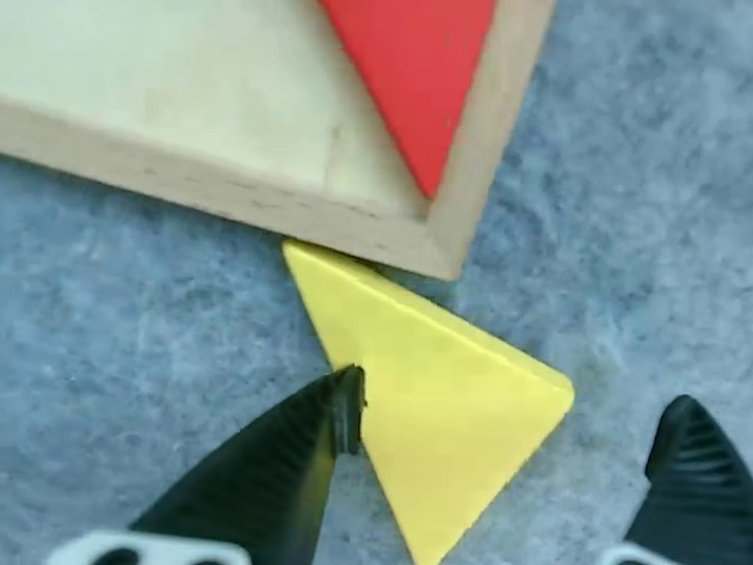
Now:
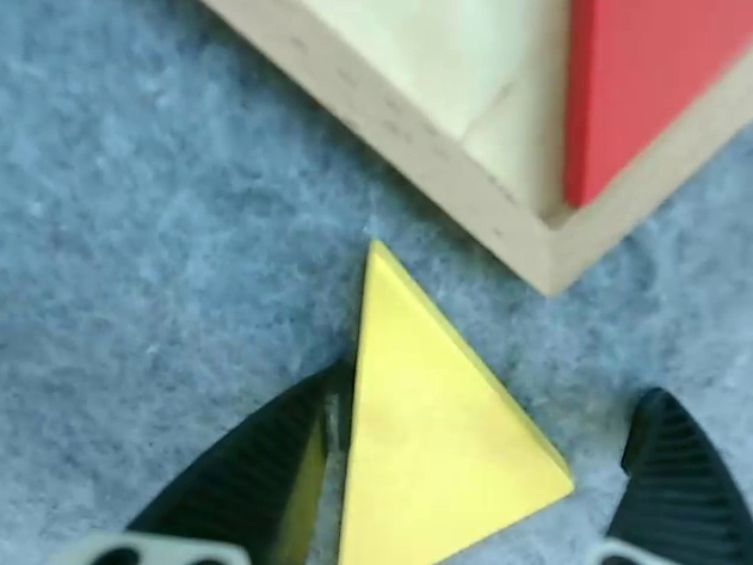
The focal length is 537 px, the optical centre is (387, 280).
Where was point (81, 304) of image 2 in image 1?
[114, 430]
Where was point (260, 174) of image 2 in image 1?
[191, 277]
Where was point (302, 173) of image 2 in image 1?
[221, 263]
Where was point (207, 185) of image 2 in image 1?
[158, 302]
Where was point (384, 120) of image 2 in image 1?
[249, 200]
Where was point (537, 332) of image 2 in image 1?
[475, 309]
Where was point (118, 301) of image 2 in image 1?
[137, 417]
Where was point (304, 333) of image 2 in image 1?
[286, 385]
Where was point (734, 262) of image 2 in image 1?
[607, 180]
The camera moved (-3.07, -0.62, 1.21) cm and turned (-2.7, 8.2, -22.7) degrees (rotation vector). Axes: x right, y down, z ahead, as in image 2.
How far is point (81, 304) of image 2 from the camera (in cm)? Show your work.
Match in image 1: (114, 430)
Lens distortion: small
Without the rotation = (114, 430) rotated by (2.7, -8.2, 22.7) degrees = (-23, 274)
Disparity in x = -23 - 81 = -104 px
Pixels from centre = -23 - 387 = -410 px
Depth = (focal length × move right - pixels from centre × move ahead) / disparity = (537 × (-3.07) - (-410) × 1.21) / (-104) = (-1648.59 - (-496.1)) / (-104) = -1152.49 / (-104) = 11.1 cm
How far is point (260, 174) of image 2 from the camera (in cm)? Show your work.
Match in image 1: (191, 277)
Lens distortion: small
Without the rotation = (191, 277) rotated by (2.7, -8.2, 22.7) degrees = (122, 155)
Disparity in x = 122 - 260 = -138 px
Pixels from centre = 122 - 387 = -265 px
Depth = (focal length × move right - pixels from centre × move ahead) / disparity = (537 × (-3.07) - (-265) × 1.21) / (-138) = (-1648.59 - (-320.65)) / (-138) = -1327.94 / (-138) = 9.6 cm
